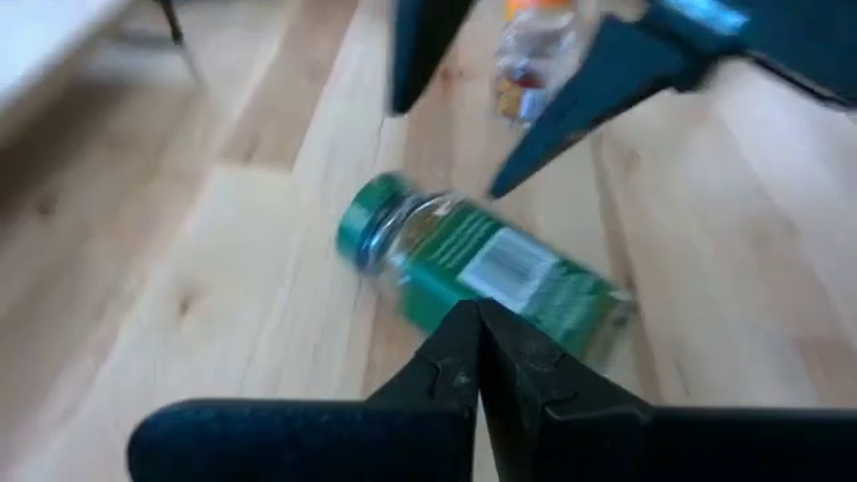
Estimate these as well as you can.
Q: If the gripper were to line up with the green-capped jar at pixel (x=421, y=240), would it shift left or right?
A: Left.
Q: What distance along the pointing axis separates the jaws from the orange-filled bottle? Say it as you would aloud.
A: Sixteen centimetres.
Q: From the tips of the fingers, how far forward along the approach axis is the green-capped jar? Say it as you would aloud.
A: Five centimetres.
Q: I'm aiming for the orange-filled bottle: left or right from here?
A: Right.
